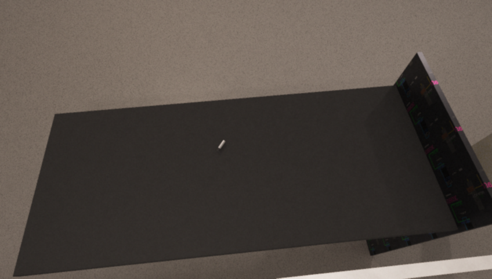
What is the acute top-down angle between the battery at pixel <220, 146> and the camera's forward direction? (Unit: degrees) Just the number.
32

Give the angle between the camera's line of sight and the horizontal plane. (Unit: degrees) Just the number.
62

